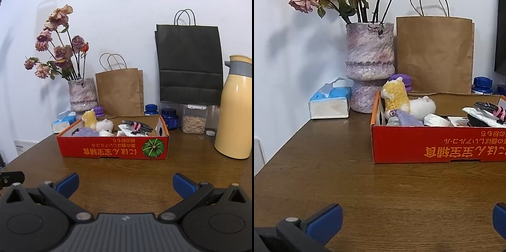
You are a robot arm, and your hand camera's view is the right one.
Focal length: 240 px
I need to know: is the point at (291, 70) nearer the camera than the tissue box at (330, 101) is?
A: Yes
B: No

B: No

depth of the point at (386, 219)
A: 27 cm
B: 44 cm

A: 27 cm

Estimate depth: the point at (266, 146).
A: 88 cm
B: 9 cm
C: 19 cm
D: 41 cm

A: 88 cm

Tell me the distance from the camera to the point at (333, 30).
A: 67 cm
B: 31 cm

A: 67 cm

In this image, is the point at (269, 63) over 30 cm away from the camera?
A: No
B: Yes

B: Yes

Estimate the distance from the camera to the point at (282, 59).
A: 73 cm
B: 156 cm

A: 73 cm

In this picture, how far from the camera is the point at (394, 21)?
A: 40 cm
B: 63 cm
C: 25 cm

B: 63 cm

